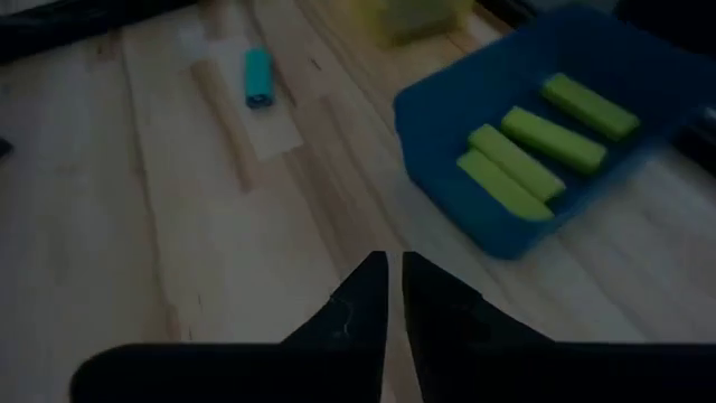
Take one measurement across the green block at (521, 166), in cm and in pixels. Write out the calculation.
Physical span: about 7.5 cm
Edge pixels: (476, 130), (556, 195)
Span in pixels = sqrt((556 - 476)^2 + (195 - 130)^2) = 103 px
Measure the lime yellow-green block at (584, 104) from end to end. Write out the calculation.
Physical span: about 7.4 cm
Edge pixels: (546, 83), (631, 131)
Span in pixels = sqrt((631 - 546)^2 + (131 - 83)^2) = 98 px
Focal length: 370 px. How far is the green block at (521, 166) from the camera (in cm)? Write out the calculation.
Depth = focal length * physical span / span in pixels = 370 * 7.5 / 103 = 26.9 cm
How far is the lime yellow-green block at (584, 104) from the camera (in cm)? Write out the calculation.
Depth = focal length * physical span / span in pixels = 370 * 7.4 / 98 = 27.9 cm
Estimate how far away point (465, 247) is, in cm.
24.9
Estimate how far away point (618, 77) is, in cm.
27.7
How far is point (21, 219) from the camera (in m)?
0.300
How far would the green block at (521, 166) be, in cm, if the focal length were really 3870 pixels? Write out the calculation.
Depth = focal length * physical span / span in pixels = 3870 * 7.5 / 103 = 281.8 cm
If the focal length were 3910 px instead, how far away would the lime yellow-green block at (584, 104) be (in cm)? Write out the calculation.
Depth = focal length * physical span / span in pixels = 3910 * 7.4 / 98 = 295.2 cm
